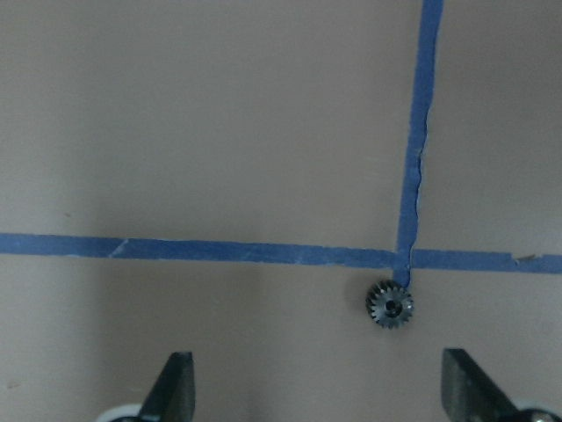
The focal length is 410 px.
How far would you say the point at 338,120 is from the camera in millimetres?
171

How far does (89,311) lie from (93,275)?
0.016 metres

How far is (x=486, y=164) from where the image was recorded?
17.9 cm

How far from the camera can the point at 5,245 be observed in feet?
0.556

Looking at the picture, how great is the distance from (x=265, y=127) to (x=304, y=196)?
1.29 inches

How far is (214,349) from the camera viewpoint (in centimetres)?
17.5

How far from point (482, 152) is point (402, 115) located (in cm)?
3.9

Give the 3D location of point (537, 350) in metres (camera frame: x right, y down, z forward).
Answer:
(0.110, 0.059, 0.175)

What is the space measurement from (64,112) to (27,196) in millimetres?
38

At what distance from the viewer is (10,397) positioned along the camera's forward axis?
0.579ft

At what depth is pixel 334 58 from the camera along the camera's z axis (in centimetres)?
17.0

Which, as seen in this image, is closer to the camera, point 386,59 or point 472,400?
point 472,400

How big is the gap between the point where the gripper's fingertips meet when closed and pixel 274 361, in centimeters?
2.4

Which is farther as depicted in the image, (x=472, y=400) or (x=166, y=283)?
(x=166, y=283)

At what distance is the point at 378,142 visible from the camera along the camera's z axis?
176 millimetres

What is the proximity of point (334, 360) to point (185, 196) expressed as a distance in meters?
0.095

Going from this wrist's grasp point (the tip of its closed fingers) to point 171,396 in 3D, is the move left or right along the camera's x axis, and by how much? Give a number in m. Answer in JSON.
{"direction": "left", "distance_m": 0.045}

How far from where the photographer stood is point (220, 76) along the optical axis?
0.535ft

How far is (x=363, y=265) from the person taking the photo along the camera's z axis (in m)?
0.176

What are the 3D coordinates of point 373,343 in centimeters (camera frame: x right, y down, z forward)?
(3.9, 5.6, 17.6)

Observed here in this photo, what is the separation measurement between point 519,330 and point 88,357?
0.185 meters

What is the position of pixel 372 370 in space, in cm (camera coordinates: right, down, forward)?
(3.9, 6.8, 17.7)

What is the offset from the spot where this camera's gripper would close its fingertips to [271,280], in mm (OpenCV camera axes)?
(-17, -28, 13)

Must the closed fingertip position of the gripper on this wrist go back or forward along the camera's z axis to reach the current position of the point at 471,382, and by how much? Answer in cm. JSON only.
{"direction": "back", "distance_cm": 3.9}
